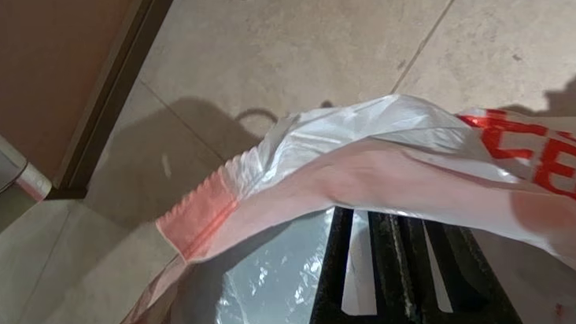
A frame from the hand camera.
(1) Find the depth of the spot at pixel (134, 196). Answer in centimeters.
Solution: 66.0
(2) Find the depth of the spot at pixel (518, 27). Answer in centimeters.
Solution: 39.4
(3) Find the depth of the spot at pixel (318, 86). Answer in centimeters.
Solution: 50.4
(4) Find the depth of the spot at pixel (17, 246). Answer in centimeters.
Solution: 80.1
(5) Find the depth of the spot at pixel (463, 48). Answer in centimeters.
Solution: 42.0
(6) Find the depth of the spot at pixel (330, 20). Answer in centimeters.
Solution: 49.9
